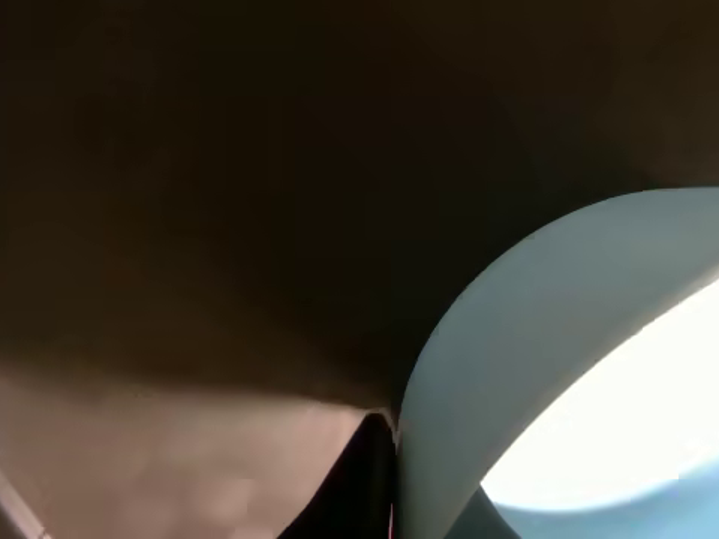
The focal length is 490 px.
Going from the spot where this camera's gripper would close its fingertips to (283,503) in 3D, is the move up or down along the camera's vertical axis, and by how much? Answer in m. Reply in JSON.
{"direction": "down", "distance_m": 0.018}

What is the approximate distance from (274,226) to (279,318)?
1.8 centimetres

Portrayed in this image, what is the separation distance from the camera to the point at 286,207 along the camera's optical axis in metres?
0.083

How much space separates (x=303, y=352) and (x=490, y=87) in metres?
0.059

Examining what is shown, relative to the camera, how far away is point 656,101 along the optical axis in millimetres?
85

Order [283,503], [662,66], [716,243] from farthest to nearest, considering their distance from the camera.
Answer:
[283,503] > [662,66] > [716,243]

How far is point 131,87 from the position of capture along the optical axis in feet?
0.240

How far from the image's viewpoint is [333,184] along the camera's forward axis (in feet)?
0.274

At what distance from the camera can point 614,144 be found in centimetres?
8.8

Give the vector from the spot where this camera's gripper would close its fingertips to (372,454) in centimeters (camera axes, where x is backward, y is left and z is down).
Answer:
(1.7, 0.4, -0.4)

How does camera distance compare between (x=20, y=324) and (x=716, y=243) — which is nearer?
(x=716, y=243)

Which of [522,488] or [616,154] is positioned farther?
[522,488]

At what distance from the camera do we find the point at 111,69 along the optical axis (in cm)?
7.2

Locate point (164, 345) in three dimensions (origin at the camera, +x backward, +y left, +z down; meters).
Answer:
(-0.090, 0.035, 0.014)

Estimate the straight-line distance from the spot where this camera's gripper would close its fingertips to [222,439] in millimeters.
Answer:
34

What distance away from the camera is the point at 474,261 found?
0.094 m

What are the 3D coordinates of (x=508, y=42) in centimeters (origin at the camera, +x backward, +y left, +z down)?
(-7.8, -2.5, -3.7)

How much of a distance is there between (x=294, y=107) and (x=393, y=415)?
0.210ft

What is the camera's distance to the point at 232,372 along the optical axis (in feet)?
0.308

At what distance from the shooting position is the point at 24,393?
0.295 ft

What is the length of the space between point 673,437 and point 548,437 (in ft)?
0.114

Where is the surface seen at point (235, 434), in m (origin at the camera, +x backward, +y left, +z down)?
(-0.100, 0.025, 0.033)

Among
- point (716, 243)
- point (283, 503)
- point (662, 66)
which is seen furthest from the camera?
point (283, 503)

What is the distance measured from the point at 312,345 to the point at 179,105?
48 mm

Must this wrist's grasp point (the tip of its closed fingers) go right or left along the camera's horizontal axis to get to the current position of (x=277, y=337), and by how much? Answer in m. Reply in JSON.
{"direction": "left", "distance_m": 0.021}

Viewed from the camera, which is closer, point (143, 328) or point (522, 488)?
point (143, 328)

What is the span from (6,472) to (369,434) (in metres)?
0.070
